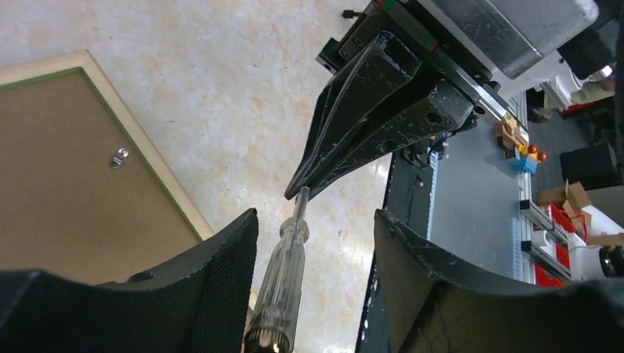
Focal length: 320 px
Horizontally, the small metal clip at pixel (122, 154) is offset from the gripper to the left.
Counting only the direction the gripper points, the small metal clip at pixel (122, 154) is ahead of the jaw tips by fifteen centimetres.
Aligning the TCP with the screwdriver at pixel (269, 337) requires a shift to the left.
